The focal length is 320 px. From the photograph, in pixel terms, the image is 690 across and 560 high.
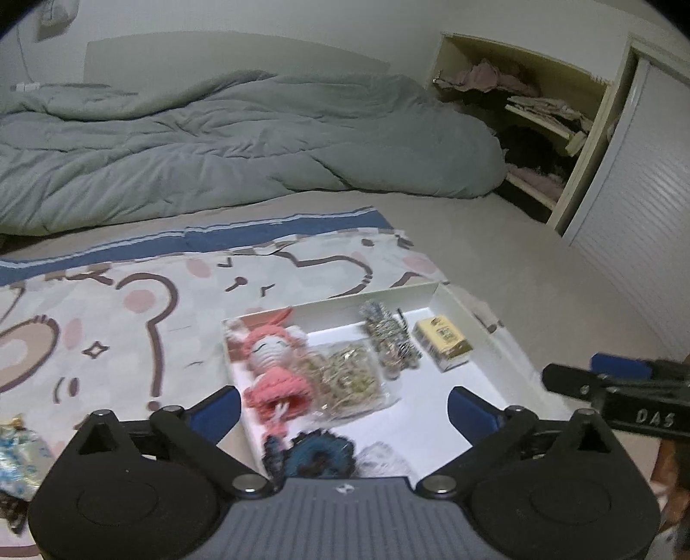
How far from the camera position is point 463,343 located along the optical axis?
0.407 metres

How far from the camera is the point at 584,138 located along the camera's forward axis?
70.4 centimetres

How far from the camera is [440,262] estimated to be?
2.021 ft

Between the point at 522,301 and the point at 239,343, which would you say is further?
the point at 522,301

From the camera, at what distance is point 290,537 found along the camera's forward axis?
0.046 meters

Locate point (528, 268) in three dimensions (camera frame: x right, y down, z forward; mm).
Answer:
(463, -118, 710)

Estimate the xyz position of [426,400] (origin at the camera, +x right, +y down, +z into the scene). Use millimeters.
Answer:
(96, 100, 361)

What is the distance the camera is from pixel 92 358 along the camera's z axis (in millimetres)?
287

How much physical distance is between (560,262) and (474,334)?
0.620m

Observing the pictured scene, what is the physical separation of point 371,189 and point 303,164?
0.208 m

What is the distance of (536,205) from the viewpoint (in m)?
0.968

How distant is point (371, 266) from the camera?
53.0cm

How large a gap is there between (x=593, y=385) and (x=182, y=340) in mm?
439

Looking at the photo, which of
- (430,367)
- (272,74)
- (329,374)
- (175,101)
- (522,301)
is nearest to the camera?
(329,374)

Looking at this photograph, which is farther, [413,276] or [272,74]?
[272,74]

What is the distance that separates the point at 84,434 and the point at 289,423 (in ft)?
0.816

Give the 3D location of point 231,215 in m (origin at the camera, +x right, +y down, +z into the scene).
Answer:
(-0.223, -0.198, 0.589)

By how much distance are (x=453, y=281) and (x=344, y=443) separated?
42.1 cm

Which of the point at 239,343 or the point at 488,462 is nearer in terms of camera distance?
the point at 488,462

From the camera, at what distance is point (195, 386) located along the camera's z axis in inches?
12.22

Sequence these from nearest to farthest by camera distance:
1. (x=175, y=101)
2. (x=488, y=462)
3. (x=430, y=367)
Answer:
1. (x=488, y=462)
2. (x=430, y=367)
3. (x=175, y=101)

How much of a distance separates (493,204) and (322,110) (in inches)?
25.28

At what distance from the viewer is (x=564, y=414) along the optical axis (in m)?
0.354
